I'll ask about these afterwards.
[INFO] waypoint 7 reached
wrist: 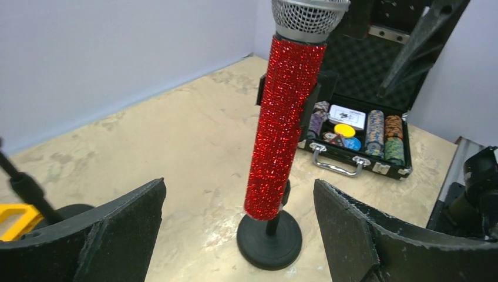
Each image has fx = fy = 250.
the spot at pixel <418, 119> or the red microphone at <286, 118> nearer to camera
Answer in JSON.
{"answer": "red microphone at <286, 118>"}

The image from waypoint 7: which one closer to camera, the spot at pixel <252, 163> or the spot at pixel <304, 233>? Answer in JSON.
{"answer": "spot at pixel <252, 163>"}

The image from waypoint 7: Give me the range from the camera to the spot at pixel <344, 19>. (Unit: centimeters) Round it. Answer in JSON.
{"answer_cm": 30}

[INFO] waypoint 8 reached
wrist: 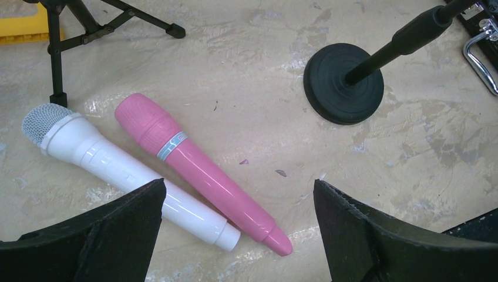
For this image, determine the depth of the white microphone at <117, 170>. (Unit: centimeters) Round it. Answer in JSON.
{"answer_cm": 24}

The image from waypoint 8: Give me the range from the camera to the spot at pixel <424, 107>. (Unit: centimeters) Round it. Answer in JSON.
{"answer_cm": 36}

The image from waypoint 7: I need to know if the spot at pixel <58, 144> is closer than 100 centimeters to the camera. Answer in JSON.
{"answer": true}

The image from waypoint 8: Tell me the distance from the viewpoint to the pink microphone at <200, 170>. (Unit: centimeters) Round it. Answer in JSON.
{"answer_cm": 26}

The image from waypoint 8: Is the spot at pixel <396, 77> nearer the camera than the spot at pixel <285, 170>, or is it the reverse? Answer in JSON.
{"answer": "spot at pixel <285, 170>"}

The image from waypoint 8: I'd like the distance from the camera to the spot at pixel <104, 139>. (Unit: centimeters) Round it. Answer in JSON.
{"answer_cm": 25}

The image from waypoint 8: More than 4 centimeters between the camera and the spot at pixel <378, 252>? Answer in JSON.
{"answer": true}

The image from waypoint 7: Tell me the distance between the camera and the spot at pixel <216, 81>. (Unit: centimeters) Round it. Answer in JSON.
{"answer_cm": 80}

